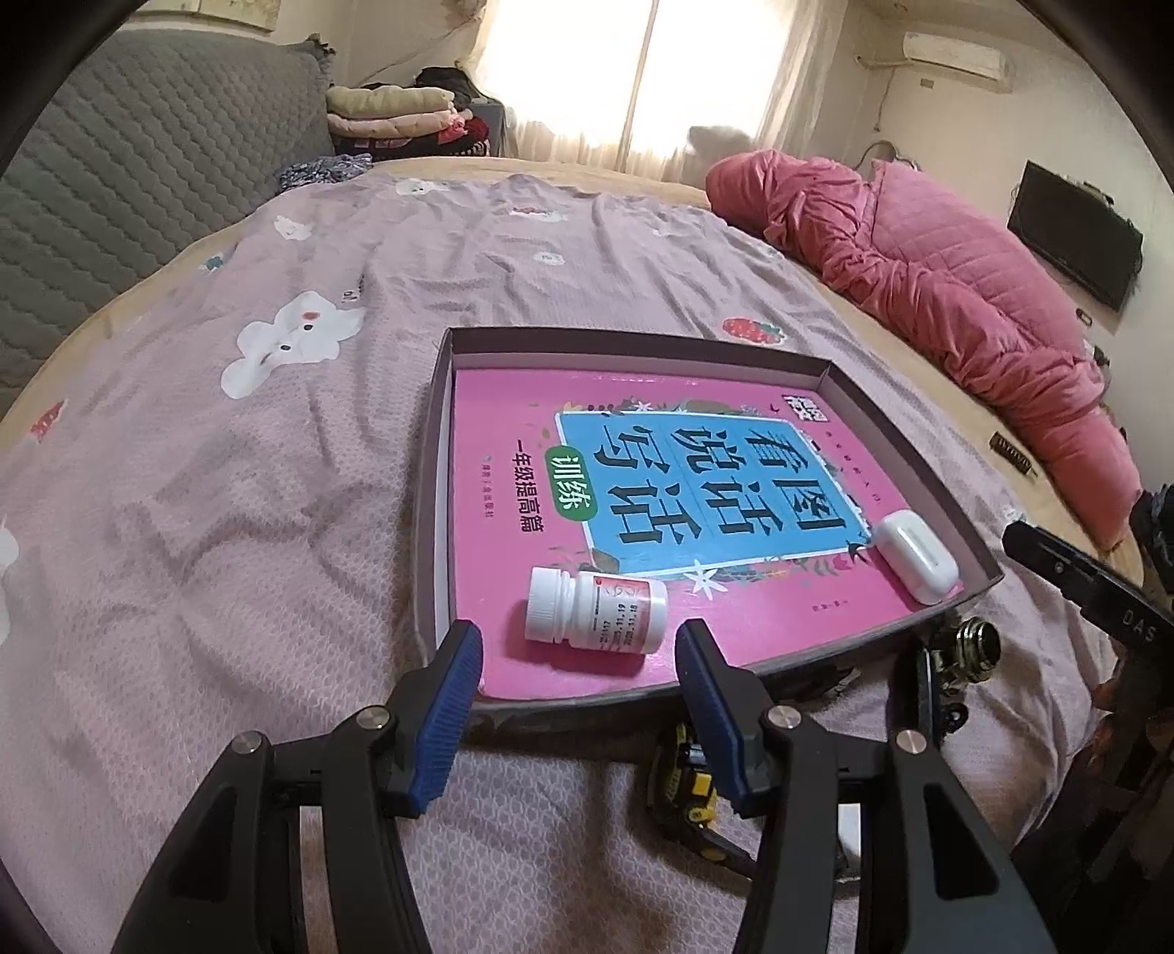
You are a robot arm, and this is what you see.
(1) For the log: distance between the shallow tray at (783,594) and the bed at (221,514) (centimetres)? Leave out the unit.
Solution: 26.8
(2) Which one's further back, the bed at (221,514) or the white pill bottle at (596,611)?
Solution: bed
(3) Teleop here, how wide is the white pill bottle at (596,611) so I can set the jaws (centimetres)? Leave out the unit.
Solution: 2.6
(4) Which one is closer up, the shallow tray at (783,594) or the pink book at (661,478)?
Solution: shallow tray
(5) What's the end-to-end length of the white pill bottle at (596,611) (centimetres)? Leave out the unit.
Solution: 4.6
